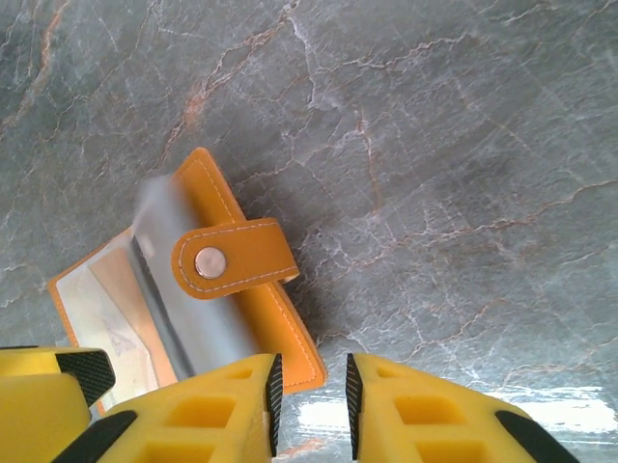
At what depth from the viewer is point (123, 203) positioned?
0.671 feet

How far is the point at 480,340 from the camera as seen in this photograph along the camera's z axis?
5.55 inches

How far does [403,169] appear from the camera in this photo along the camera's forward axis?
0.481ft

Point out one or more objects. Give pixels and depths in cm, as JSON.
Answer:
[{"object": "pale card", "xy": [106, 318], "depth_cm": 19.9}, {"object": "strap", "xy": [232, 260], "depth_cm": 13.3}, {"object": "orange cover", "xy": [280, 328], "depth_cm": 15.5}]

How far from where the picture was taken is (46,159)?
22.6cm

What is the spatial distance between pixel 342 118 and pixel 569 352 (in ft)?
0.393

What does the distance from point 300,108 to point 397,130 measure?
4.3 cm

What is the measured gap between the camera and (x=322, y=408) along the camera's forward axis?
0.554 ft

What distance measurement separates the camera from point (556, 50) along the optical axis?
12.4 centimetres

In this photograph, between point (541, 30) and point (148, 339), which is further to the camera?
point (148, 339)

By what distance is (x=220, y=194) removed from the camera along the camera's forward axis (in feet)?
0.530

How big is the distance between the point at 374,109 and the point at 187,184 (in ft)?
0.297

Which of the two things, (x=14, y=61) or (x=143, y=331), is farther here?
(x=14, y=61)

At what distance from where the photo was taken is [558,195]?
0.419 ft

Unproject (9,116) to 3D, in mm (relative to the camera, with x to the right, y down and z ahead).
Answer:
(-191, -71, 236)

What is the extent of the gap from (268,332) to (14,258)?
0.656 feet

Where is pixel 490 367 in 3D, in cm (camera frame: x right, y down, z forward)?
(6.6, 5.2, 14.0)

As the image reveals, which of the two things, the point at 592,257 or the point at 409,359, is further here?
the point at 409,359
